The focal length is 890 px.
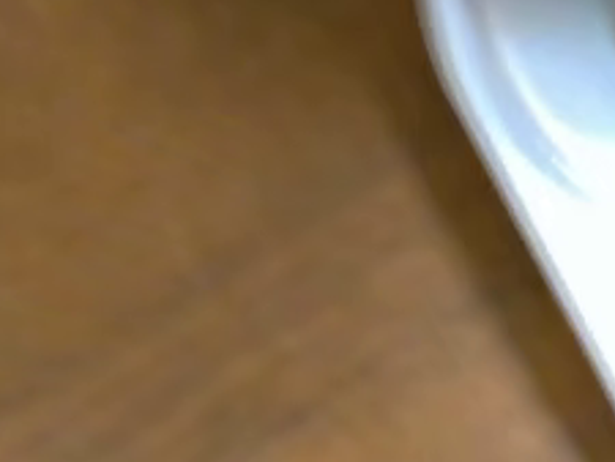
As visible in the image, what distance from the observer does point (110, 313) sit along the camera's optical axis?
20.9cm

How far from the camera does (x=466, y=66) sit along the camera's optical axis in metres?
0.196

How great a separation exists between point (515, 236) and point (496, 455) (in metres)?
0.054

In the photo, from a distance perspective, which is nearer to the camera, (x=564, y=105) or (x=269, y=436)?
(x=564, y=105)

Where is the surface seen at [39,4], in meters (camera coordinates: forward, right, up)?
(0.207, -0.063, 0.053)

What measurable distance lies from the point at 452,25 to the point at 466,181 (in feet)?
0.131

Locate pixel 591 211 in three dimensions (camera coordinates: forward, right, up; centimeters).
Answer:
(19.4, 6.0, 0.4)

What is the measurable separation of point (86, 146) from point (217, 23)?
0.043m

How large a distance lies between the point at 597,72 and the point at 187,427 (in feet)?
0.396

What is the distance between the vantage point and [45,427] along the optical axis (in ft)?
0.683

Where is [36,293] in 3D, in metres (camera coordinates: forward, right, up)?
(0.208, -0.065, -0.015)

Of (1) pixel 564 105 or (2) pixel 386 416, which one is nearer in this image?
(1) pixel 564 105

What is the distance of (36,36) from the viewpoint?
0.679 ft

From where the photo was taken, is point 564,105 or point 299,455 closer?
point 564,105

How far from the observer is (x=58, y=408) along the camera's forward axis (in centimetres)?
20.8

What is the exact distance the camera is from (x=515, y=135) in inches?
7.65

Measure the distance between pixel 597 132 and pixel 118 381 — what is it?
120 mm

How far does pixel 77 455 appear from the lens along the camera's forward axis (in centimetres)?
20.9

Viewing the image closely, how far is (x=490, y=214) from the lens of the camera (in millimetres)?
219

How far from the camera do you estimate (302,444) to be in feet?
0.703

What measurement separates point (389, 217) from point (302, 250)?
2.2 cm
